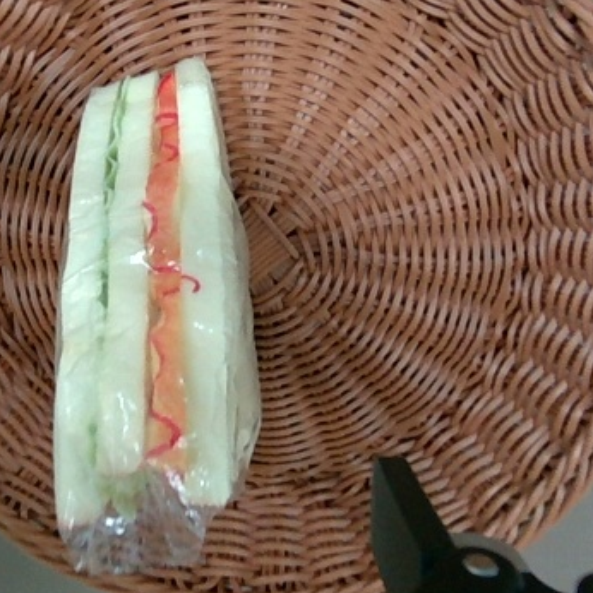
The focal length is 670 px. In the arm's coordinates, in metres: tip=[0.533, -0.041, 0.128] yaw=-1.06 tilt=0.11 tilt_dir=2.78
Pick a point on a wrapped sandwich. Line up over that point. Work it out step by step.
Wrapped sandwich: at (149, 321)
Going straight down, the gripper lands at: (186, 447)
Error right in the image ~ -0.012 m
Error up in the image ~ 0.027 m
Image right, in the arm's axes = (cos(yaw), sin(yaw)) = (cos(-1.06), sin(-1.06)) = (0.489, -0.872)
Image up, in the arm's axes = (-sin(yaw), cos(yaw)) = (0.872, 0.489)
Move = error right * image right + error up * image up = -0.012 * (0.489, -0.872) + 0.027 * (0.872, 0.489) = (0.018, 0.024) m
Goal = tip + move = (0.533, -0.041) + (0.018, 0.024) = (0.551, -0.017) m
Length of the move = sqrt(0.018**2 + 0.024**2) = 0.030 m
Lined up before moving (within 0.02 m)? 0.030 >= 0.02, so no
